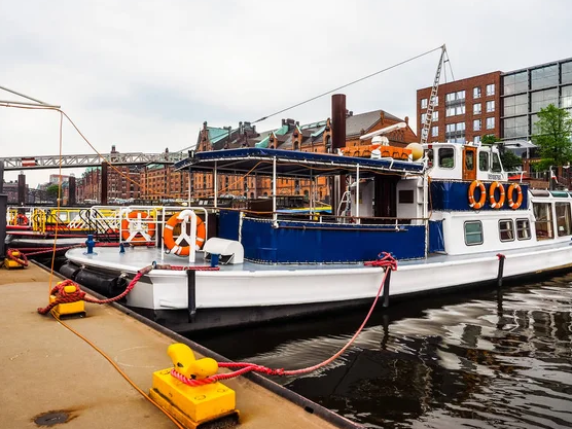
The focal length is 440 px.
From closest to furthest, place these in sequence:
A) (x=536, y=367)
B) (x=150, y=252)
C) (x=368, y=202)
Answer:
(x=536, y=367)
(x=150, y=252)
(x=368, y=202)

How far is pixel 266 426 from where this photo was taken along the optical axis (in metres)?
3.68

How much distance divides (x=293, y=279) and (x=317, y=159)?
2.60 metres

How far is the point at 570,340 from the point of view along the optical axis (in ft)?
28.6

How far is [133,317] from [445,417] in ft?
16.5

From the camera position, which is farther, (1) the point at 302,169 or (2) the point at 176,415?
(1) the point at 302,169

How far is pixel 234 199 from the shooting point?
1181 cm

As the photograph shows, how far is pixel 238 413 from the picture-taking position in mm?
3751

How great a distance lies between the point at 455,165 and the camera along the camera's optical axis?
13097 mm

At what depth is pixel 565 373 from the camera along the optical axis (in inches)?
278

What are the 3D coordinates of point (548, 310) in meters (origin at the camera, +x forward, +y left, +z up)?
(10.93, -6.62, -2.41)

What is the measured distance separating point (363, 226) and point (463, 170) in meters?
4.99

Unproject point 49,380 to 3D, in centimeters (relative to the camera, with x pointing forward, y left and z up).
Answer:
(465, 250, -175)

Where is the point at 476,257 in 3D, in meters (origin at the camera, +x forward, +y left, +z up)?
(12.15, -5.34, -1.21)

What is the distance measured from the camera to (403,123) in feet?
45.7

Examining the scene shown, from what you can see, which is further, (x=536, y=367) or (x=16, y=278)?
(x=16, y=278)

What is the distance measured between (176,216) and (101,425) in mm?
5908

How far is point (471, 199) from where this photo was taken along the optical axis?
41.1 ft

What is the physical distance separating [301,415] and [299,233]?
5.72 m

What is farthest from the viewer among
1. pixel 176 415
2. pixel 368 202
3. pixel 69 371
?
pixel 368 202

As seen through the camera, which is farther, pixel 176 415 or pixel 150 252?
pixel 150 252

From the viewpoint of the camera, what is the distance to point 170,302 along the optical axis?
7.82 metres

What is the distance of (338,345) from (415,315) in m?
2.89
